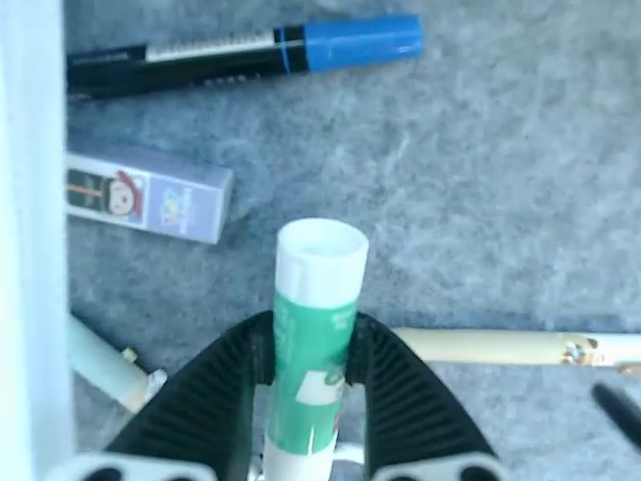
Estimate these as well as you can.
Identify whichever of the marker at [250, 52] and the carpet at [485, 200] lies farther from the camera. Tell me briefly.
The carpet.

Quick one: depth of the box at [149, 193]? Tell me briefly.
About 11.3 cm.

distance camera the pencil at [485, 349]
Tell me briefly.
Depth: 14.5 cm.

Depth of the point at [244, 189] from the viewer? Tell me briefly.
Around 12.6 cm.

